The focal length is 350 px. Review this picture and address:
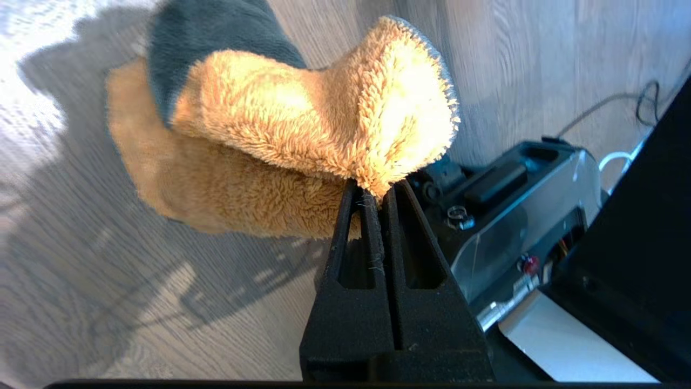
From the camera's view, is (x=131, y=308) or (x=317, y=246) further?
(x=317, y=246)

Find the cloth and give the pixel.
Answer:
[303, 119]

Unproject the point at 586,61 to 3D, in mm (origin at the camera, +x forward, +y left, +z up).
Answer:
(836, -578, 336)

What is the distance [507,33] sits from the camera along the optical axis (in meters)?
0.665

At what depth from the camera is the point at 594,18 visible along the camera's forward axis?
2.619ft

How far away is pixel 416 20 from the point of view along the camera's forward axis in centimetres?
54.8

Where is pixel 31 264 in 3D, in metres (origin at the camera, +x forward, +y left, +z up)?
(0.382, 0.340, -0.068)

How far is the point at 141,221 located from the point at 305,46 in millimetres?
305

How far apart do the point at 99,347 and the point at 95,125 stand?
11.13 inches

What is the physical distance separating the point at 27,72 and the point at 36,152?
0.076 metres

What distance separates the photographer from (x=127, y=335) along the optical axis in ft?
1.525

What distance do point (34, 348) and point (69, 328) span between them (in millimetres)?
36

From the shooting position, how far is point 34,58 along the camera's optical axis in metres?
0.331

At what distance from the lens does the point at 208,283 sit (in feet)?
1.661

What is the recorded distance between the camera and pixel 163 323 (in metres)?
0.488

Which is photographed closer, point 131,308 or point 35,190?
point 35,190

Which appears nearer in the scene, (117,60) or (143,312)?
(117,60)

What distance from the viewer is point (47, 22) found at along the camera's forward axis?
32.9cm
